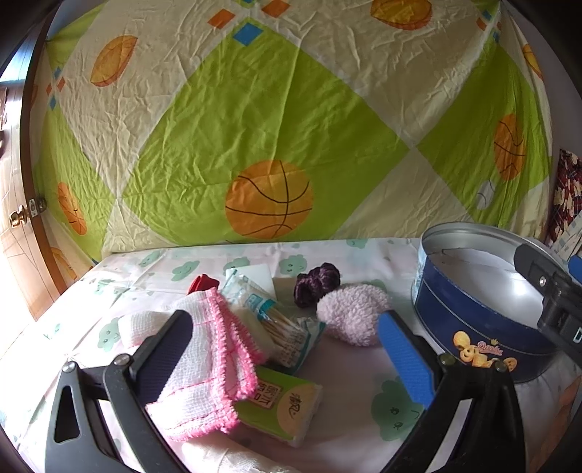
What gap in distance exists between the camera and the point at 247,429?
0.12 metres

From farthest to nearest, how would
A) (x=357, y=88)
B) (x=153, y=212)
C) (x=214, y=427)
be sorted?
1. (x=153, y=212)
2. (x=357, y=88)
3. (x=214, y=427)

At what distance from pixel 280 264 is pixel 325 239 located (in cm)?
11.2

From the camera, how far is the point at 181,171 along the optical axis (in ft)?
1.09

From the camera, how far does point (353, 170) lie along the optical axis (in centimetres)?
32.9

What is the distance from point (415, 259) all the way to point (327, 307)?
8.29 inches

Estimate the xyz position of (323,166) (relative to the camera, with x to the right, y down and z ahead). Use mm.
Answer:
(60, -127, 325)

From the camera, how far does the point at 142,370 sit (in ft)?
0.20

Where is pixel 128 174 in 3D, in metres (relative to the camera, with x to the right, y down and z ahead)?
(-0.300, -0.143, 0.335)

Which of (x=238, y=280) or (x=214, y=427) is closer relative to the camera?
(x=214, y=427)

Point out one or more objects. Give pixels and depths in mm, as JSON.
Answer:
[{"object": "dark purple scrunchie", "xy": [317, 281], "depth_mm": 232}, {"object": "green tissue pack", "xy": [283, 404], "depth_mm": 124}, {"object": "fluffy pink pouf", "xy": [352, 314], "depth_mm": 195}, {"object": "pink-trimmed white cloth", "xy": [207, 367], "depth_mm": 112}, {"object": "cotton swab packet", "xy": [270, 320], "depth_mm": 185}]

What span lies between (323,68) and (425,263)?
300 mm

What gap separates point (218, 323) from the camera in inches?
5.59

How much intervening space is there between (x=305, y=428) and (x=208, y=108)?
0.40 m

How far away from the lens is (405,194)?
35.6 cm

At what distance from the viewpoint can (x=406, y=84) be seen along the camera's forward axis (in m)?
0.24

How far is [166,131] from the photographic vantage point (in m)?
0.30

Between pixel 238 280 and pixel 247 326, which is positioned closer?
pixel 247 326
